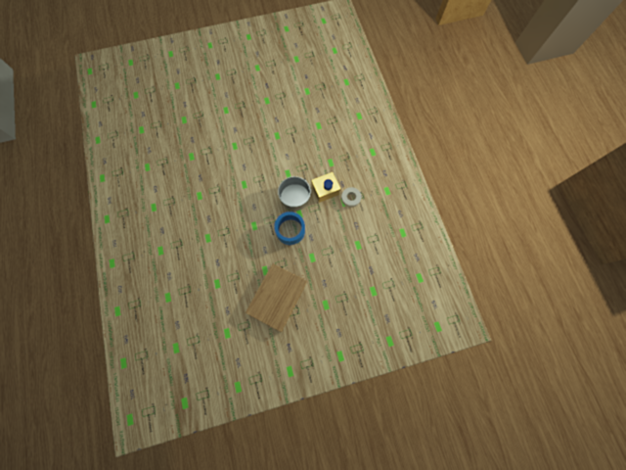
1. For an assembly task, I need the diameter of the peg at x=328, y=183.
3 cm.
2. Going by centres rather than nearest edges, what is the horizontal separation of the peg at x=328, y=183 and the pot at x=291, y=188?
11 cm.
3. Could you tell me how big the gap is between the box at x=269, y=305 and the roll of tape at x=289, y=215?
8 cm.
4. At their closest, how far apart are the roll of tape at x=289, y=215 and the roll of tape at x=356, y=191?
15 cm.
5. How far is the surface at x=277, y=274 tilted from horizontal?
0 deg.
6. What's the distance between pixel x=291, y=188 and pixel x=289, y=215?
12 cm.
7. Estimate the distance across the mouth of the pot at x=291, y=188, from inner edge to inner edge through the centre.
10 cm.
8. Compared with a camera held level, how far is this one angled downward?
73 deg.
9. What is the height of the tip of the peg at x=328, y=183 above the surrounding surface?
2 cm.
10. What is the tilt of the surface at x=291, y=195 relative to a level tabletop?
0 deg.
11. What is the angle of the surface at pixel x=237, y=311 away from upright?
90 deg.
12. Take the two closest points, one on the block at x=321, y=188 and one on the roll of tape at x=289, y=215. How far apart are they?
9 cm.
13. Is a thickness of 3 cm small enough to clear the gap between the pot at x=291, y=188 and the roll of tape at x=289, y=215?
No.
